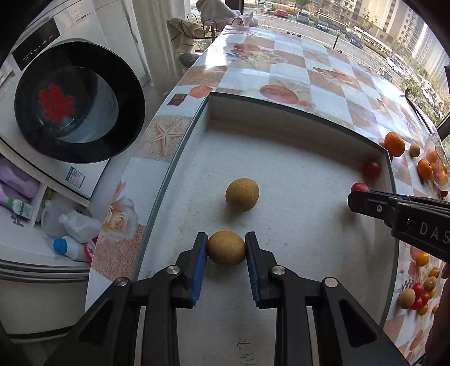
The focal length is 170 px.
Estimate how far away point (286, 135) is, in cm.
16.6
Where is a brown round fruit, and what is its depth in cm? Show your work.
Location: (225, 245)
Edges: (226, 230), (226, 267)
Size in the image = 267 − 230 = 37 px
Physical size ≈ 2.5 cm
Depth = focal length × physical size / size in the image = 170 × 2.5 / 37 = 11.5 cm
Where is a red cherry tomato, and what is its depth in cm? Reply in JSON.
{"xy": [360, 186], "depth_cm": 12.1}
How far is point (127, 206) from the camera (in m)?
0.146
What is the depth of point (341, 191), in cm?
14.6
